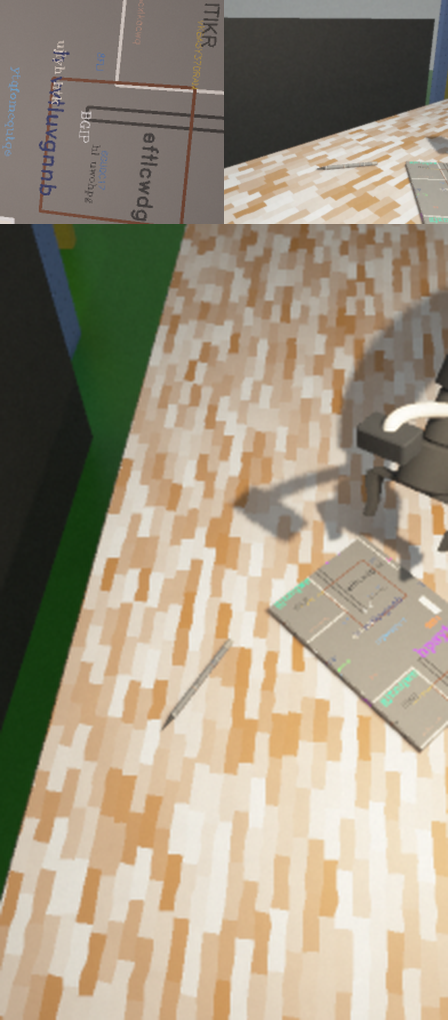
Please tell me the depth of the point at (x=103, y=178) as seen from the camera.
About 223 mm
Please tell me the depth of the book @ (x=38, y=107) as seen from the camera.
About 229 mm
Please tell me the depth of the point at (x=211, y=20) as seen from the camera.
About 228 mm
